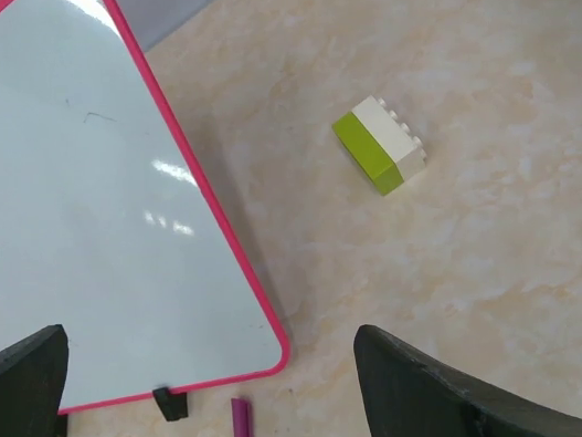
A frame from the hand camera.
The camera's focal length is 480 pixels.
Q1. distance from fingertips to the marker located at (x=239, y=403) (cm)? Digits only.
A1. 24.6

Q2. I need to line up with the whiteboard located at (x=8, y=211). How far sideways (cm)? Digits only. Positive means right.
A2. -15.9

Q3. gripper pushed 10 cm where it points... still short of the whiteboard? Return a boolean.
A3. true

Q4. Lateral offset direction of the green-and-white brick located at (x=384, y=148) relative to the TCP: left or right?
A4. right

Q5. How far ahead along the tool axis is the green-and-white brick located at (x=384, y=148) from the TCP (cm)? Digits only.
A5. 21.4

